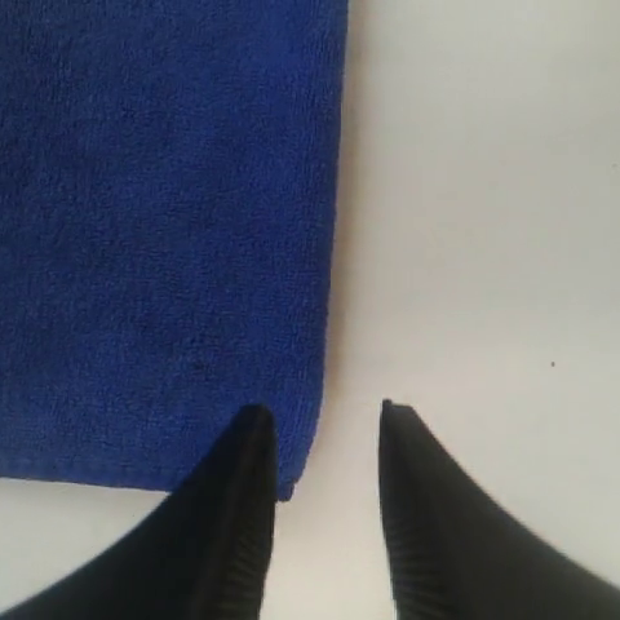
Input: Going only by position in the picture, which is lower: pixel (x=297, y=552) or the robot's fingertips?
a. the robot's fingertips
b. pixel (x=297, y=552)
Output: b
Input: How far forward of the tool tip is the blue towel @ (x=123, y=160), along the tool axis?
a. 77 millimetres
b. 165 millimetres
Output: a
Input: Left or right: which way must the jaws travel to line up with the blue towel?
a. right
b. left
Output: b
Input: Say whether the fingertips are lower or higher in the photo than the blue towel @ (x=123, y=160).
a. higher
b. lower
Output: b
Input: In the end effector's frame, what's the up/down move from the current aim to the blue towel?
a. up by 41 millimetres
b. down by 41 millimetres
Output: a
